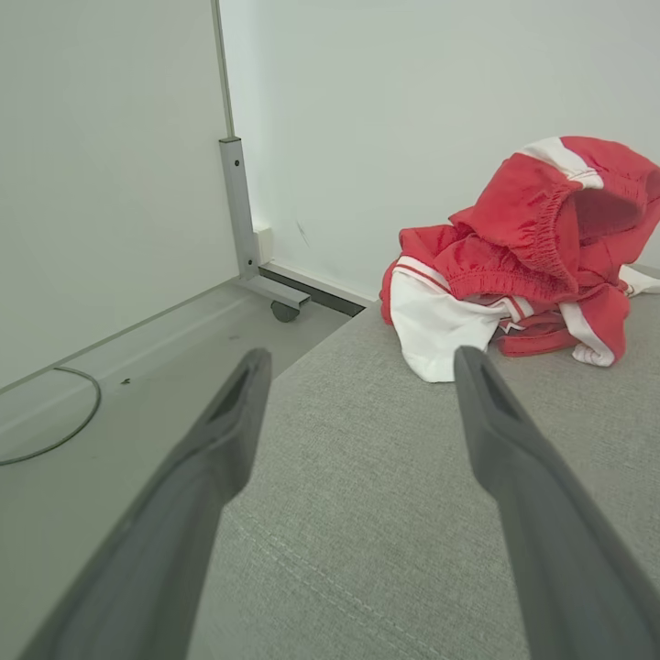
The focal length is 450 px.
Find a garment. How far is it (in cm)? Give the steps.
Position in the image: (512, 269)
Endpoints: (388, 269), (643, 246)
Apparent span = √((643 - 388)² + (269 - 246)²) = 256 px
Physical span ≈ 18.7 cm
Depth = focal length × physical span / apparent span = 450 × 18.7 / 256 = 32.9 cm
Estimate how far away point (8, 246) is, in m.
0.617
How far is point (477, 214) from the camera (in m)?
0.345
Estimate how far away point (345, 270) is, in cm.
96.5
